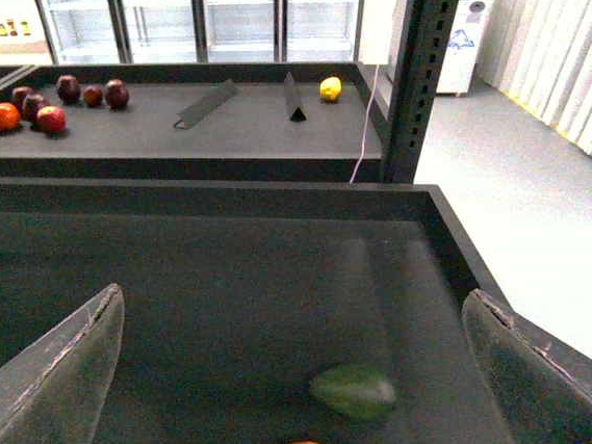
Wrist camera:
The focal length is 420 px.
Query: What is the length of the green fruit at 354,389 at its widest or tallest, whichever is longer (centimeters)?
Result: about 8.4 cm
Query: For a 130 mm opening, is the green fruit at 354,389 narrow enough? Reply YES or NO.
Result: YES
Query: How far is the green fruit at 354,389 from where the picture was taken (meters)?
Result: about 0.458 m
